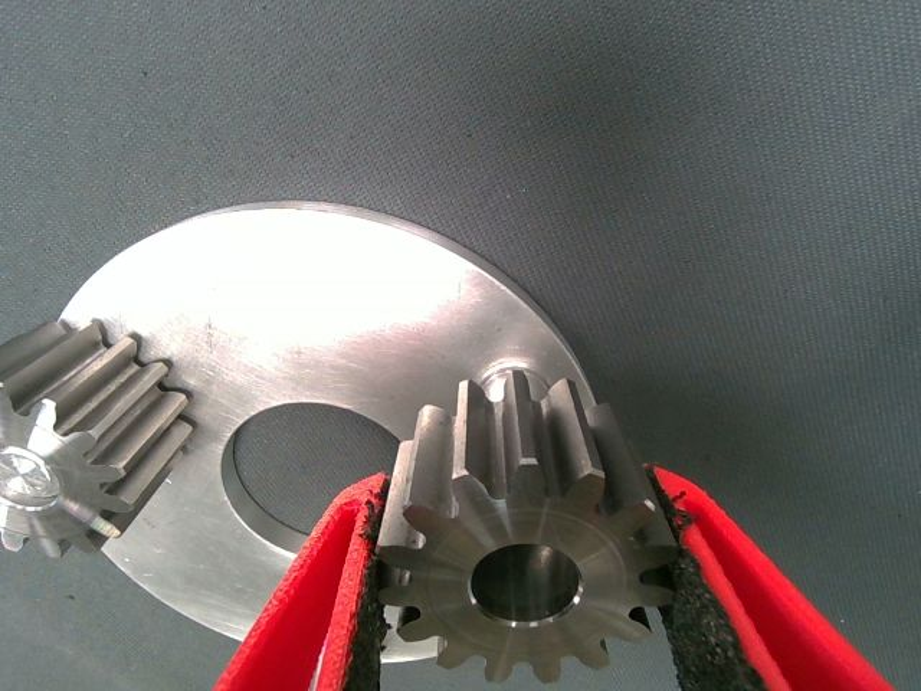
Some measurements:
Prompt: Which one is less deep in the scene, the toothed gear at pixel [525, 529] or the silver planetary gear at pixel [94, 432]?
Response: toothed gear

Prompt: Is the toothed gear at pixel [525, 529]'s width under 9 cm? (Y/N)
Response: Y

